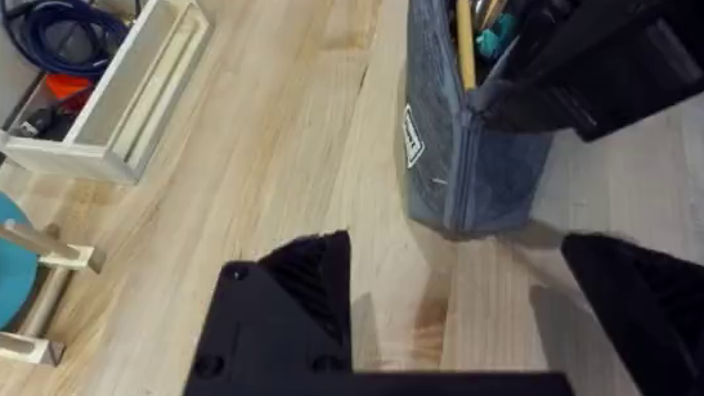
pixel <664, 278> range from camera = 16.1 cm.
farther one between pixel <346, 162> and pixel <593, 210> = Pixel <346, 162>.
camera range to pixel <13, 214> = 32.5 cm.
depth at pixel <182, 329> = 31.1 cm.
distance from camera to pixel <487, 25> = 34.6 cm.
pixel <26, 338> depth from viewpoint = 30.9 cm.
